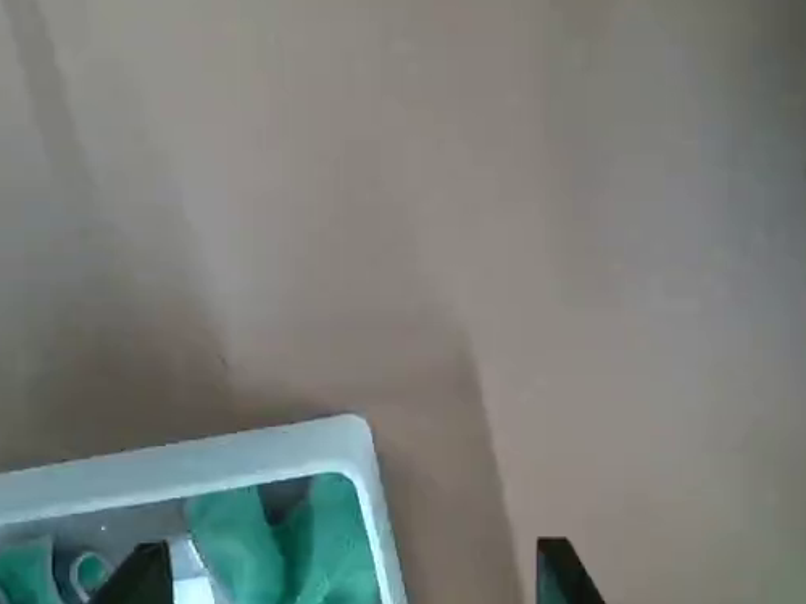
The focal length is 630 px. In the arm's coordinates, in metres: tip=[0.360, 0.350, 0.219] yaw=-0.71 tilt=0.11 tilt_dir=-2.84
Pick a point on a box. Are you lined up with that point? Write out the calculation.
Box: pixel (120, 485)
Where the gripper would land: (401, 341)
Error right in the picture ≈ -0.139 m
Error up in the picture ≈ -0.056 m
Picture right, in the arm's axes = (cos(yaw), sin(yaw)) = (cos(-0.71), sin(-0.71)) = (0.758, -0.652)
Picture up, in the arm's axes = (-sin(yaw), cos(yaw)) = (0.652, 0.758)
Move = error right × picture right + error up × picture up = -0.139 × (0.758, -0.652) + (-0.056) × (0.652, 0.758) = (-0.142, 0.048) m
New position = tip + move = (0.360, 0.350) + (-0.142, 0.048) = (0.218, 0.398) m
Length of the move = √((-0.142)² + 0.048²) = 0.150 m
Lined up (within 0.02 m)? 0.150 ≥ 0.02, so no
